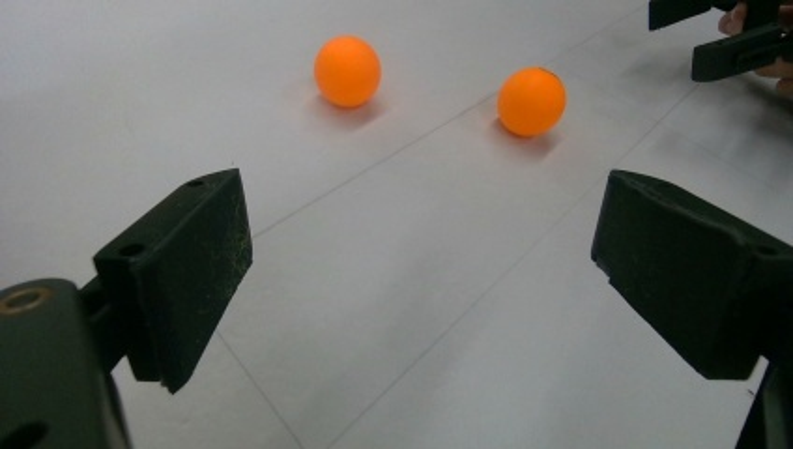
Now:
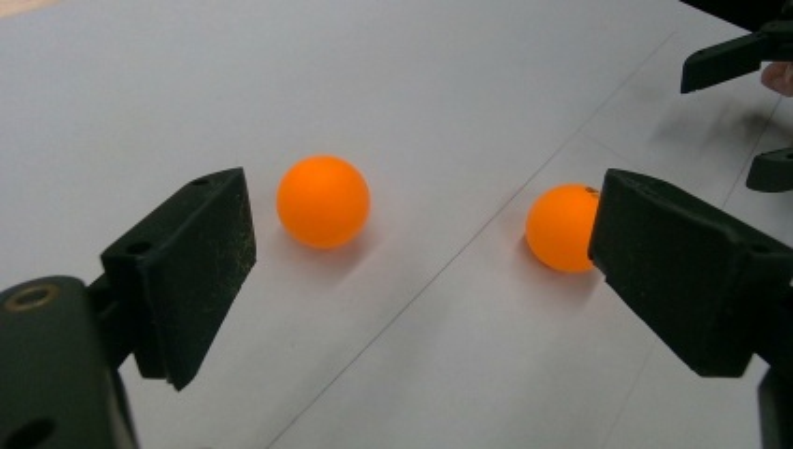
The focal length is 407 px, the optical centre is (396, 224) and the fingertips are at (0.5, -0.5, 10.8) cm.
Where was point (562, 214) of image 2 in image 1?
[524, 87]
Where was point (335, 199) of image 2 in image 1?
[356, 69]
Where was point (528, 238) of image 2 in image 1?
[500, 114]
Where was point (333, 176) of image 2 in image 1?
[356, 49]
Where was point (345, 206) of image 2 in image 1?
[363, 75]
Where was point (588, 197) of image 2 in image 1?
[544, 73]
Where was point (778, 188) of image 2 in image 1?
[711, 76]
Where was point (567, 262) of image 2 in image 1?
[530, 125]
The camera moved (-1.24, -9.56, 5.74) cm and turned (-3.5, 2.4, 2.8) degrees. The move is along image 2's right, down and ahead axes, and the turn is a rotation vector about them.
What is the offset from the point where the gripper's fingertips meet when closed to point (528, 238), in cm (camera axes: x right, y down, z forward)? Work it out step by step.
Same point in image 1: (500, 114)
Lens distortion: small
Corrected for the turn = (500, 114) rotated by (3.5, -2.4, -2.8) degrees = (478, 83)
Disparity in y = 83 − 238 = -155 px
Pixels from centre = 83 − 224 = -141 px
Depth = (focal length × move down − pixels from centre × move ahead) ÷ disparity = (407 × (-9.56) − (-141) × 5.74) ÷ (-155) = (-3890.92 − (-809.34)) ÷ (-155) = -3081.58 ÷ (-155) = 19.9 cm
Right of the camera = (x − centre x) × depth ÷ focal length = (528 − 396) × 19.9 ÷ 407 = 6.5 cm
Down from the camera = (y − centre y) × depth ÷ focal length = (238 − 224) × 19.9 ÷ 407 = 0.7 cm
Offset = (right, down, depth) − fingertips = (6.5, 0.7, 19.9) − (0.5, -0.5, 10.8) = (6.0, 1.2, 9.1) cm
Between the fingers? no
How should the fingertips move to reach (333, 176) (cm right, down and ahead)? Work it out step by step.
Same point in image 1: (356, 49)
Lens distortion: small
Corrected for the turn = (356, 49) rotated by (3.5, -2.4, -2.8) degrees = (328, 20)
Disparity in y = 20 − 176 = -156 px
Pixels from centre = 20 − 224 = -204 px
Depth = (focal length × move down − pixels from centre × move ahead) ÷ disparity = (407 × (-9.56) − (-204) × 5.74) ÷ (-156) = (-3890.92 − (-1170.96)) ÷ (-156) = -2719.96 ÷ (-156) = 17.4 cm
Right of the camera = (x − centre x) × depth ÷ focal length = (333 − 396) × 17.4 ÷ 407 = -2.7 cm
Down from the camera = (y − centre y) × depth ÷ focal length = (176 − 224) × 17.4 ÷ 407 = -2.1 cm
Offset = (right, down, depth) − fingertips = (-2.7, -2.1, 17.4) − (0.5, -0.5, 10.8) = (-3.2, -1.6, 6.6) cm
Between the fingers? no
